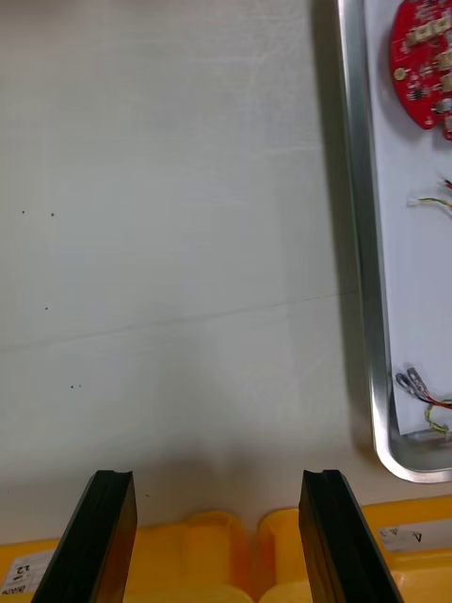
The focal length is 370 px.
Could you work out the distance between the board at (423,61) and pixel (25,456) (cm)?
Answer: About 38.0 cm.
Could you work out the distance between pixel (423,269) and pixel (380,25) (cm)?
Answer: About 14.4 cm.
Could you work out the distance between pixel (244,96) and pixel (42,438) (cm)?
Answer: About 28.1 cm.
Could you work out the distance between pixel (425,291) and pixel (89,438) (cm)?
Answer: About 26.3 cm.
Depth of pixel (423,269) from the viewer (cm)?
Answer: Its depth is about 24.1 cm.
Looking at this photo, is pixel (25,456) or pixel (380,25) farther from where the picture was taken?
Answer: Pixel (25,456), by depth.
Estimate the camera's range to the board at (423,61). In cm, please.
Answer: About 20.7 cm.
